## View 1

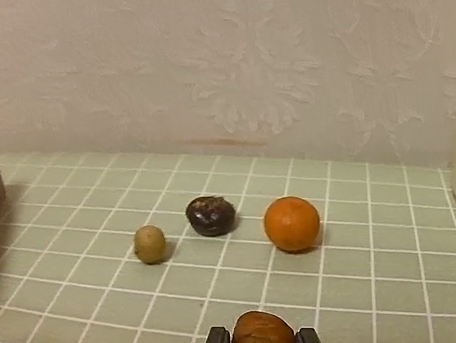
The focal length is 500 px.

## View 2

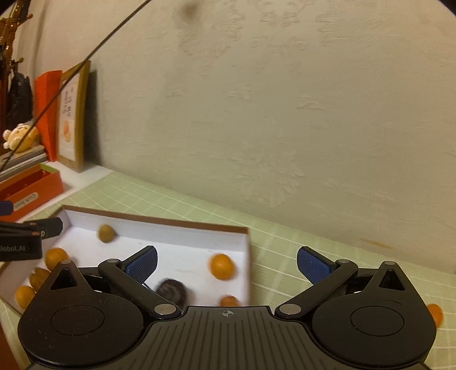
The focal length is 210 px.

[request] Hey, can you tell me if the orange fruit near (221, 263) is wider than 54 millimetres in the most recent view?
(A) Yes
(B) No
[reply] B
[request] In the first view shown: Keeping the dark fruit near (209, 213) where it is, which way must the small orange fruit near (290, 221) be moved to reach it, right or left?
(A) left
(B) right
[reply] A
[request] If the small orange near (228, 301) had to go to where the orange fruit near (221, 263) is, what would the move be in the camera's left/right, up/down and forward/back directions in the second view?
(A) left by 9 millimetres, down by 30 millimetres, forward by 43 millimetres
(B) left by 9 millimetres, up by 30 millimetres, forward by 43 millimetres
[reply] B
